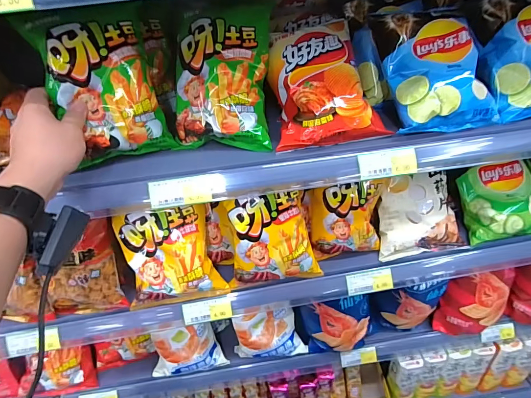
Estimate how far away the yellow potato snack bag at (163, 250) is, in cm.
55.6
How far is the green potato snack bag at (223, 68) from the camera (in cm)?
48.9
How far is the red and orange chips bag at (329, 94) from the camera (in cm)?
50.4
